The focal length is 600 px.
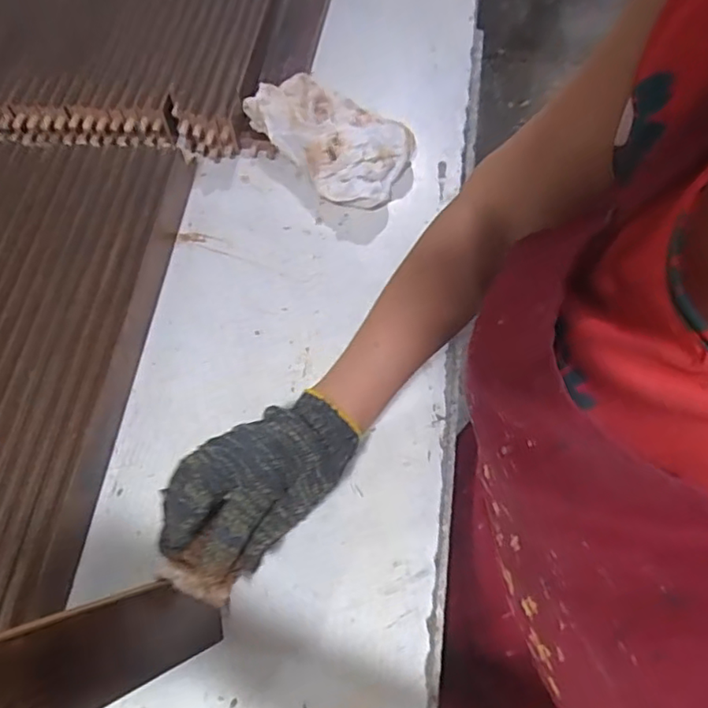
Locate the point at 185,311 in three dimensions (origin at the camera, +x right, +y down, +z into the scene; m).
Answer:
(-0.162, -0.041, 0.577)

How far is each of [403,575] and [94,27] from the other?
2.432 feet

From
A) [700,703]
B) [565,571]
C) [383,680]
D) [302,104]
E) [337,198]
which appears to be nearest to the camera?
[700,703]

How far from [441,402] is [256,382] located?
0.171 metres

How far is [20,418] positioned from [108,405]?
0.065 metres

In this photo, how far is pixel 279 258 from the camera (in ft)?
2.001

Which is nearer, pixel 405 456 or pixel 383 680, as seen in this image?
pixel 383 680

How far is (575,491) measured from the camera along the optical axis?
0.748 ft

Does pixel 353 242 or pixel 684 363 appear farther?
pixel 353 242

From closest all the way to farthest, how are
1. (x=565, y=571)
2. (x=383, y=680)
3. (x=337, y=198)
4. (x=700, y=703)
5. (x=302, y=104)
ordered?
1. (x=700, y=703)
2. (x=565, y=571)
3. (x=383, y=680)
4. (x=337, y=198)
5. (x=302, y=104)

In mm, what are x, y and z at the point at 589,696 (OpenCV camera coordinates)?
(101, 147, 258)

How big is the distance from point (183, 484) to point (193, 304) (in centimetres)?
22.5

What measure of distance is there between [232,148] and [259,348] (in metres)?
0.247

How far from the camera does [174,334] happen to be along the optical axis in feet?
1.869

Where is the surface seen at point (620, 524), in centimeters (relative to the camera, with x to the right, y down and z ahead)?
(9.4, 6.0, 21.1)

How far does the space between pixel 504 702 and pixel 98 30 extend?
851 mm

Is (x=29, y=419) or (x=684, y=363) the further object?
(x=29, y=419)

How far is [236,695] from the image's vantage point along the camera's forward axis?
43.7 centimetres

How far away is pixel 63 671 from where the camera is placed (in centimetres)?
30.5

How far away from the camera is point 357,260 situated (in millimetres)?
613

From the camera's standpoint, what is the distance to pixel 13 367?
1.632 ft

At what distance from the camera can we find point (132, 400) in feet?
1.776

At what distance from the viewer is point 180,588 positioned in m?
0.400
